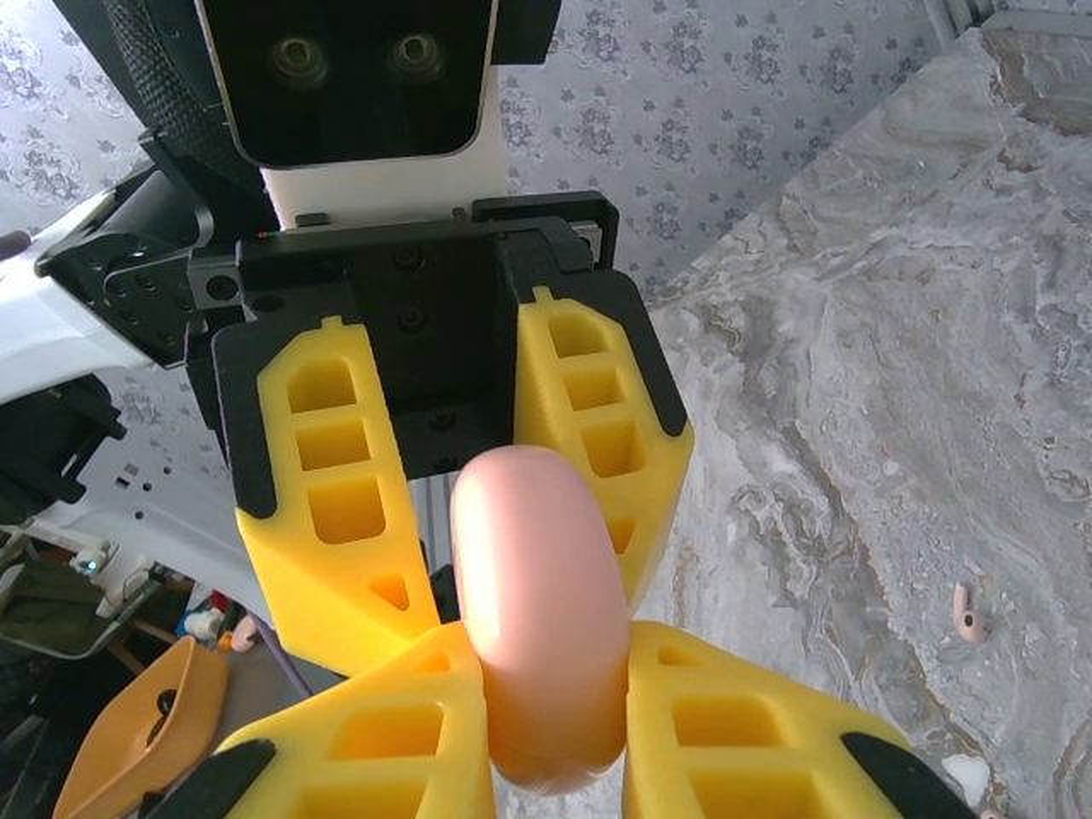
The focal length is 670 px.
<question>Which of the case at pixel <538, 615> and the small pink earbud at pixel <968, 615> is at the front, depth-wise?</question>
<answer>The case</answer>
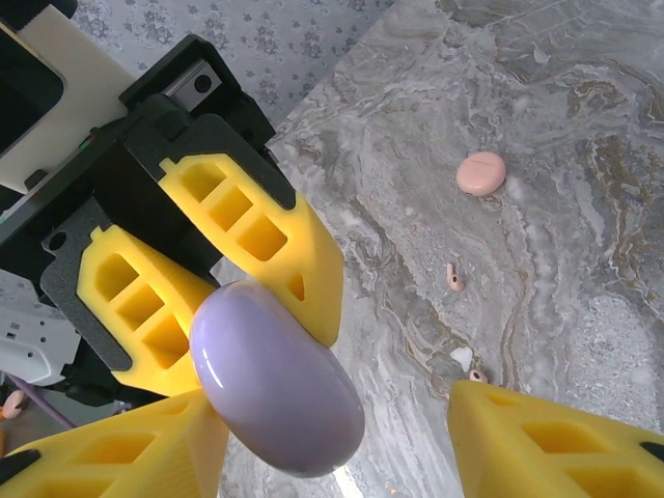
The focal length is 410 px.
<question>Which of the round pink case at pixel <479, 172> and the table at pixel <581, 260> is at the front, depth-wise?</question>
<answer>The table</answer>
